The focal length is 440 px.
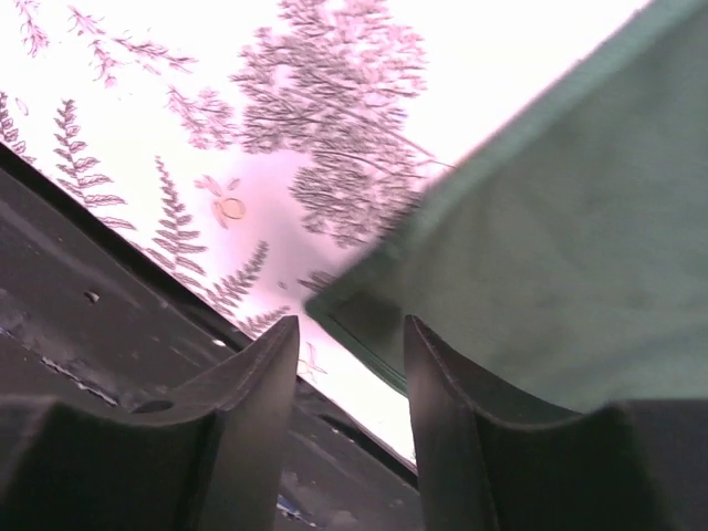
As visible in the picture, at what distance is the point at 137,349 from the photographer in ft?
0.591

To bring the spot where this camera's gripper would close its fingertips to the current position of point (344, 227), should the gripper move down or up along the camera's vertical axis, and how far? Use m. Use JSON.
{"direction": "up", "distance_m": 0.034}

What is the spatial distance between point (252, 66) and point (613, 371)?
17.9cm

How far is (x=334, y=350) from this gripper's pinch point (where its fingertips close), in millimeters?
32

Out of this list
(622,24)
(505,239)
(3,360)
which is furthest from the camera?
(3,360)

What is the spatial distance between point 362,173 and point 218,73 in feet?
0.167

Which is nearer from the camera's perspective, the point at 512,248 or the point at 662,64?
the point at 662,64

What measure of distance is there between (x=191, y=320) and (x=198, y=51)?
9.8 centimetres

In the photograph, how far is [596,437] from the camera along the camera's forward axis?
0.115 ft

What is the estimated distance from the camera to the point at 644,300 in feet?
0.527

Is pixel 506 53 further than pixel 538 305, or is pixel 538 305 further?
pixel 538 305

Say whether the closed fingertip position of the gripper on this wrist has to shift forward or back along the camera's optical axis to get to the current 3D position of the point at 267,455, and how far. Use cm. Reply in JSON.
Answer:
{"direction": "back", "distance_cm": 5.3}

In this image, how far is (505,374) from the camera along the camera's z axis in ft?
0.596

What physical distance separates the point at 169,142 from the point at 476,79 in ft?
0.309

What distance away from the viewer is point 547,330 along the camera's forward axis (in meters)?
0.169

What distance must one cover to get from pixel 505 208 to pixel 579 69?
1.75 inches

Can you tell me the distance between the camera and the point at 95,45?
12.1 cm

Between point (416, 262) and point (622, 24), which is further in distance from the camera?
point (416, 262)

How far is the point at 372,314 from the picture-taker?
0.549 feet

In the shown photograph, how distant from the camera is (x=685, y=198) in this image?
0.458ft

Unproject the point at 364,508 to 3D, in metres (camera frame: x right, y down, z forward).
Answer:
(0.006, 0.131, 0.237)

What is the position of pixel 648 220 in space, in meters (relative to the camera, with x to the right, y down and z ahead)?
(0.098, -0.017, 0.144)

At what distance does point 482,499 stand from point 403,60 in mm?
109

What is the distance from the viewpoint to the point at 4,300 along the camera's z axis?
169 millimetres

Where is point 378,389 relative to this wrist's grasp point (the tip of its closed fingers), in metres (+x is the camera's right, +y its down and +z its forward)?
(0.012, 0.033, 0.039)

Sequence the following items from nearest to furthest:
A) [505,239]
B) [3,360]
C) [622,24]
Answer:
[622,24], [505,239], [3,360]

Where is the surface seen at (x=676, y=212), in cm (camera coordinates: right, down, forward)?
(10.7, -1.9, 14.2)
